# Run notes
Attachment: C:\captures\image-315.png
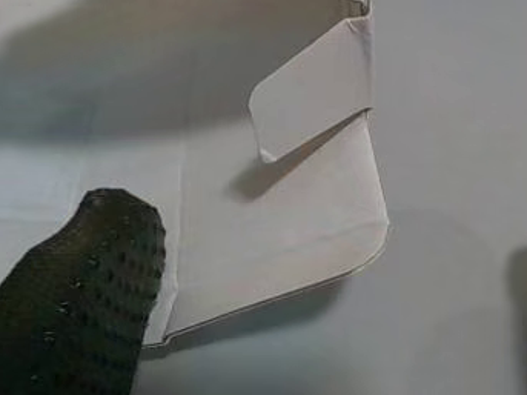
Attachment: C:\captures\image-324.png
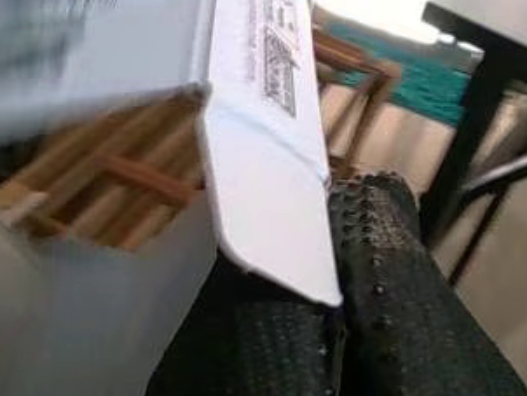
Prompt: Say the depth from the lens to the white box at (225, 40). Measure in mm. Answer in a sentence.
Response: The depth of the white box at (225, 40) is 87 mm.

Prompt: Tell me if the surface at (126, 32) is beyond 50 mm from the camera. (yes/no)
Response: Yes.

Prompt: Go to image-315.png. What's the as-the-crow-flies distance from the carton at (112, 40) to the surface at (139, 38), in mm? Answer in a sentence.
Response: Going straight from the carton at (112, 40) to the surface at (139, 38) covers 6 mm.

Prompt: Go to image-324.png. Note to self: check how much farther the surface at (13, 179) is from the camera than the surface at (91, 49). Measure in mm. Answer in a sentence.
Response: Subtracting the depth of the surface at (91, 49) from that of the surface at (13, 179) gives 472 mm.

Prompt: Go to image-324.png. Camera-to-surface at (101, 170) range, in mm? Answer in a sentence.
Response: Measured from the camera, the surface at (101, 170) is 596 mm away.

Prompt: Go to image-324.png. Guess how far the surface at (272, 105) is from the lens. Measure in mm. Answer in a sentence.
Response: The range from the camera to the surface at (272, 105) is 86 mm.

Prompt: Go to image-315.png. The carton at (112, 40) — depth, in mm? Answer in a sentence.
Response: The carton at (112, 40) lies at roughly 140 mm from the camera.

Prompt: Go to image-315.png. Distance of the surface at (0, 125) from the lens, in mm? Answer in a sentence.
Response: The picture puts the surface at (0, 125) at a depth of 134 mm.

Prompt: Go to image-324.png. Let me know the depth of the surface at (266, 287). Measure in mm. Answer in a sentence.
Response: The distance between the lens and the surface at (266, 287) is 64 mm.

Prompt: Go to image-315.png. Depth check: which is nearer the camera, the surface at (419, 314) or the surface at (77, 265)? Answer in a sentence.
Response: The nearer to the camera, of the surface at (419, 314) and the surface at (77, 265), is the surface at (77, 265).

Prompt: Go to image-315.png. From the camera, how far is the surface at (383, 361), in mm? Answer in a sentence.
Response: The camera sees the surface at (383, 361) at a depth of 102 mm.

